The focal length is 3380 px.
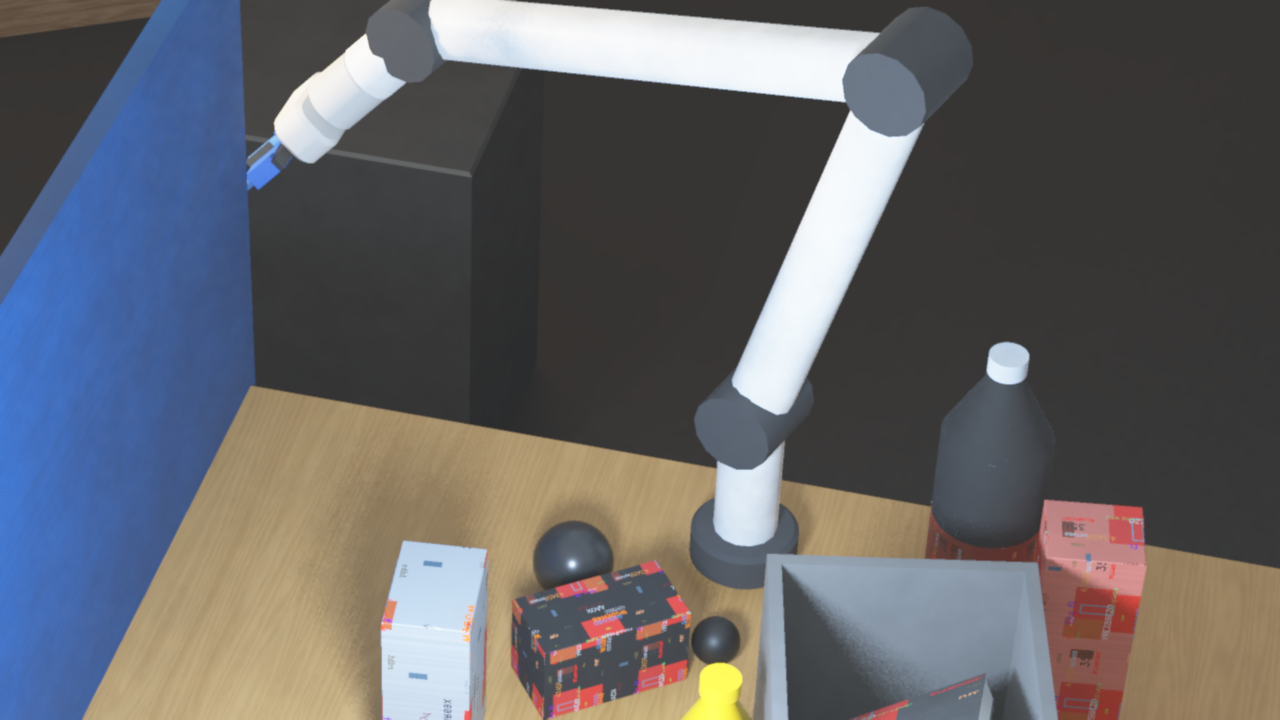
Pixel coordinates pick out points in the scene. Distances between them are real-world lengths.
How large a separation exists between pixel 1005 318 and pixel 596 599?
1.93 meters

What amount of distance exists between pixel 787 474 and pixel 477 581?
173.8cm

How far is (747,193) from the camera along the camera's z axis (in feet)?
15.41

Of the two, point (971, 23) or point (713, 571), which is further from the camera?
point (971, 23)

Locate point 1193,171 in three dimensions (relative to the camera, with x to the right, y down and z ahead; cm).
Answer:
(78.3, -26.7, 478.2)

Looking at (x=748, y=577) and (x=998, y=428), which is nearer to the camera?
(x=998, y=428)

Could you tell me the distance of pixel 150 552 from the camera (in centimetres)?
274.3

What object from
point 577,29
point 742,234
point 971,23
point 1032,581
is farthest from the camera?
point 971,23

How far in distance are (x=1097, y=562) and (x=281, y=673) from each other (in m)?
0.66

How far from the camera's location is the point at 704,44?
2.55 meters

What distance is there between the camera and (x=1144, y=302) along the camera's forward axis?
14.898ft

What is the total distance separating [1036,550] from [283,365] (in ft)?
5.17

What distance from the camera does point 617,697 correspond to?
2675 mm

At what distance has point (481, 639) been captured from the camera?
2.57m

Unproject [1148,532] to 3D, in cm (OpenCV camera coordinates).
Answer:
(62.9, 21.3, 417.8)

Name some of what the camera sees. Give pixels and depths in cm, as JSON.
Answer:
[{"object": "ball", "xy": [715, 640], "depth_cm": 268.5}]

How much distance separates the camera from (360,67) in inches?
110.21

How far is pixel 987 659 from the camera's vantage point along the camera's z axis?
254.2 centimetres
